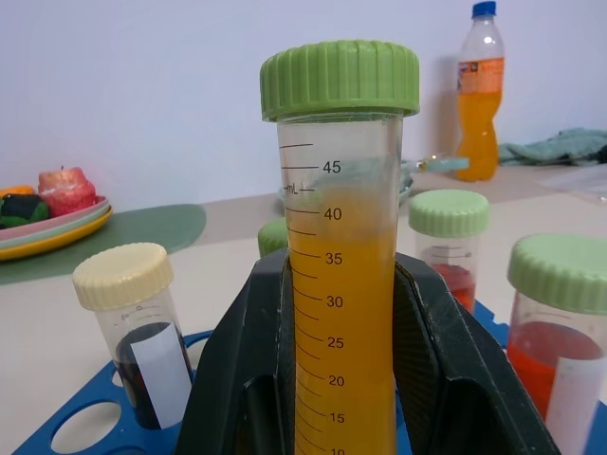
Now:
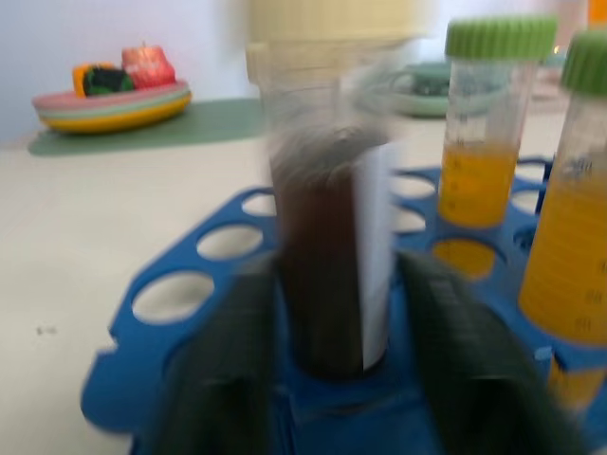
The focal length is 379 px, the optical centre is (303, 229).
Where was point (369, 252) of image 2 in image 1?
out of view
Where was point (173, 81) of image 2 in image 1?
[93, 199]
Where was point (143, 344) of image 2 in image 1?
out of view
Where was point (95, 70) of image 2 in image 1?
[5, 200]
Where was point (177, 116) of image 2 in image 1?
[98, 231]
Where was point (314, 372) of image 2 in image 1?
out of view
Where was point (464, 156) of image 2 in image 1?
hidden
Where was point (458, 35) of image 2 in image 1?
[262, 243]
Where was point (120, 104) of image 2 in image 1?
[31, 233]
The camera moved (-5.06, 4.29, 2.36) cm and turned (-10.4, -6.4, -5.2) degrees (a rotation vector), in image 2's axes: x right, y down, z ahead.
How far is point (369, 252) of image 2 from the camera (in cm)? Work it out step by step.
Match in image 1: out of view, so can't triangulate
Estimated depth ≈ 8.3 cm
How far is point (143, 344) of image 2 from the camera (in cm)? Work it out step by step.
Match in image 1: out of view, so can't triangulate
Estimated depth ≈ 11.0 cm
